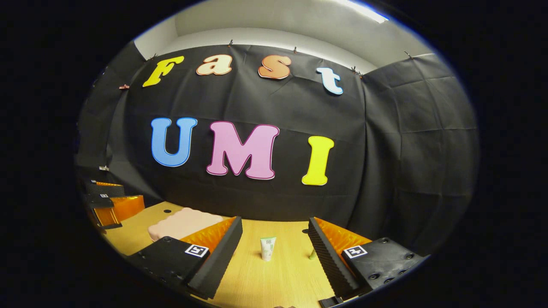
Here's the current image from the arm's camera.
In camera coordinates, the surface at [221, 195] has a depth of 27.6 inches.
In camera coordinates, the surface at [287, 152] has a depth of 28.4 inches.
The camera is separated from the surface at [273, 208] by 29.8 inches.
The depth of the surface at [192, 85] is 23.1 inches.
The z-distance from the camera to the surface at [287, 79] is 28.2 inches.
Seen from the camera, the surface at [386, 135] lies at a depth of 26.0 inches.
